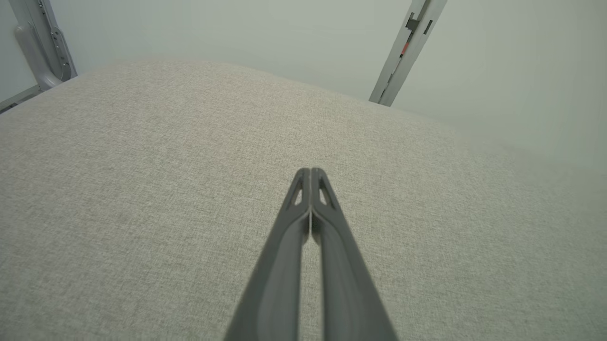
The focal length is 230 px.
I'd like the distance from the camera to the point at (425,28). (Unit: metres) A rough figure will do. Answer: approximately 0.59 metres
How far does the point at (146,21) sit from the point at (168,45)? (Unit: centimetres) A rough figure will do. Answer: approximately 8 centimetres
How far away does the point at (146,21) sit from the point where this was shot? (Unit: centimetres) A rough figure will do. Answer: approximately 63 centimetres
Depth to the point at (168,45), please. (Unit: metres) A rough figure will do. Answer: approximately 0.67 metres
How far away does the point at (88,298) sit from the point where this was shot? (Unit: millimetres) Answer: approximately 126 millimetres
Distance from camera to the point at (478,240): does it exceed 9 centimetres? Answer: yes
